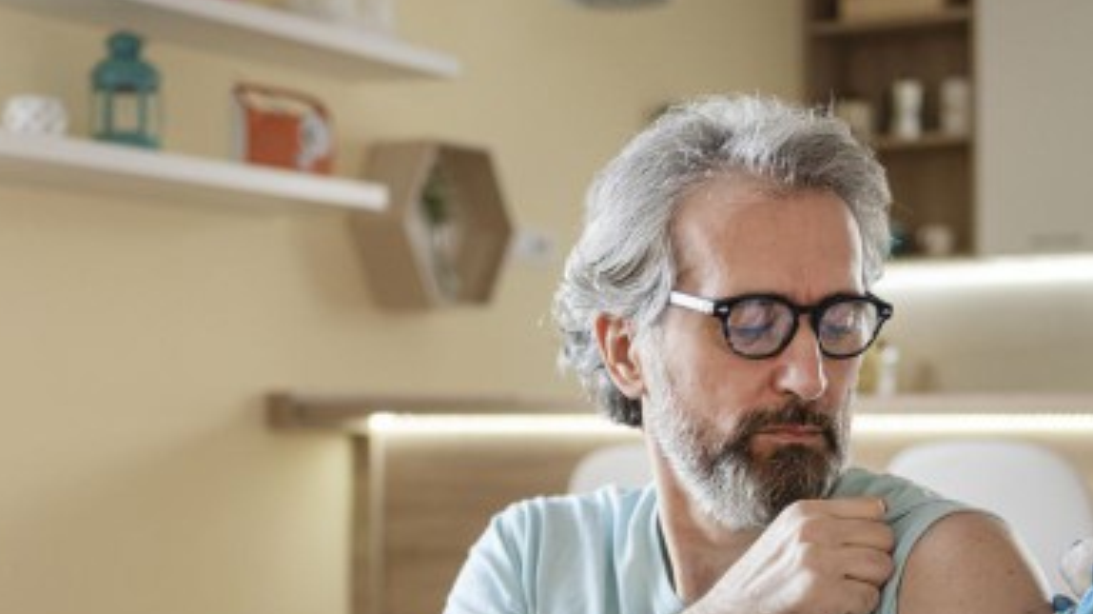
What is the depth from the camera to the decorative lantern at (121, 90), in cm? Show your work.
Opposite edges: (126, 30), (126, 146)
Actual size across the line of sight ≈ 18.9 cm
Size in the image = 146 − 30 = 116 px
Focal length ≈ 2260 px
Distance = focal length × actual size ÷ size in the image = 2260 × 18.9 ÷ 116 = 368.2 cm
